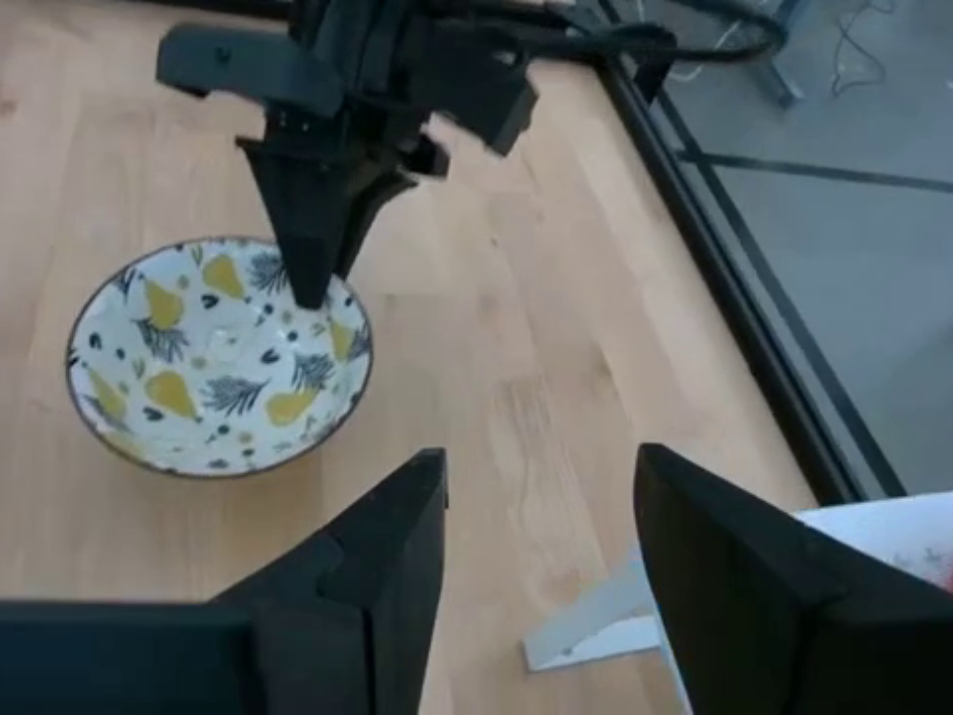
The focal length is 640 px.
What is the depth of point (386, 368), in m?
0.372
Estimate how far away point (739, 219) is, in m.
2.105
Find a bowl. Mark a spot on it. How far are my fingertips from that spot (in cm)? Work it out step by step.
Where the fingertips would meet: at (535, 471), depth: about 10.9 cm
Bowl: at (217, 376), depth: about 29.2 cm
Ahead = object depth - fingertip depth = 29.2 - 10.9 = 18.3 cm
Right of the fingertips: about -12.8 cm
Down from the fingertips: about -1.2 cm
Total distance = sqrt(ahead^2 + right^2 + down^2) = sqrt(18.3^2 + (-12.8)^2 + (-1.2)^2) = 22.4 cm
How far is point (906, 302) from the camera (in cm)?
207.3
